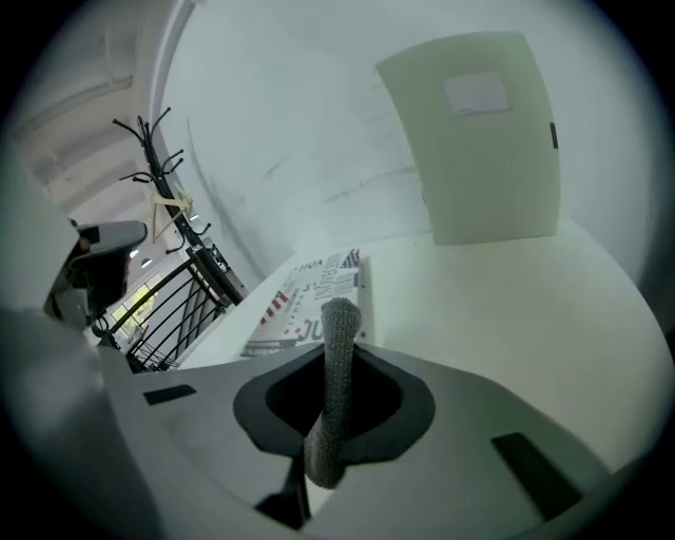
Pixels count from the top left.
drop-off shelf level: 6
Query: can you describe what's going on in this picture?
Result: a gripper is over a white surface, with a grey textured strip showing at its dark opening. behind it there's a flat item with newspaper-style print and a pale green panel standing upright against a white wall. off to the left you can see a black coat rack with a hanger on it and some dark railings.
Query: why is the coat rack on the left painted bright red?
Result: it isn't red, it's black
Query: For this image, determine the depth of the point at column 311, row 300.
Result: 23.4 centimetres
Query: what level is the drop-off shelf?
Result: the drop-off shelf is level 6.
